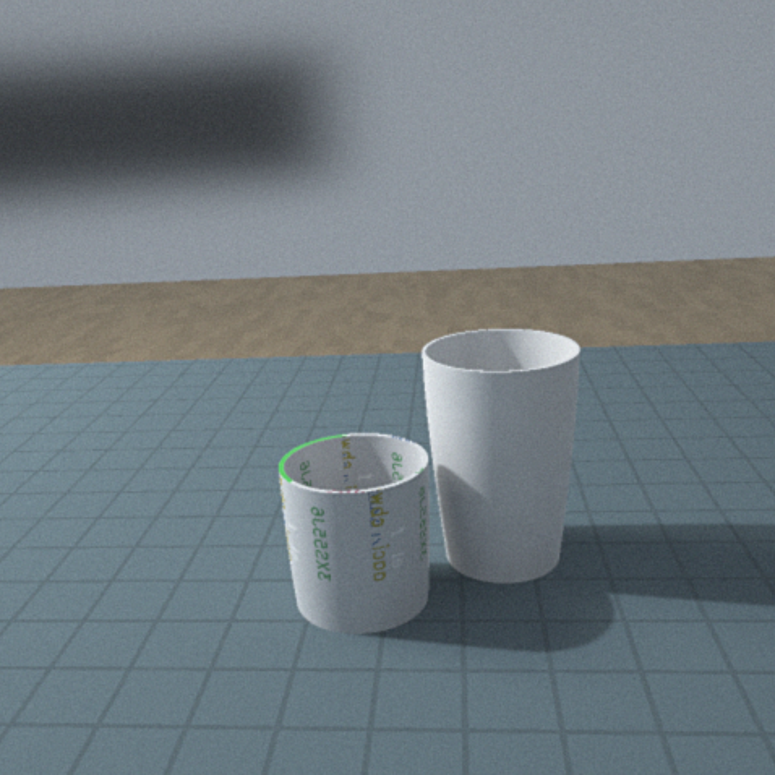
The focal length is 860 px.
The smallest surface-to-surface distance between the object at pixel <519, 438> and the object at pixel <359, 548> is 1.1 cm.
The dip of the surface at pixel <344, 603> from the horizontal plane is 86 deg.
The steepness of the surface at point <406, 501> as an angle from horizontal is 89 deg.
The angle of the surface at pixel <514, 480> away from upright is 5 deg.
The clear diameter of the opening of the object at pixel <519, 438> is 7.9 cm.
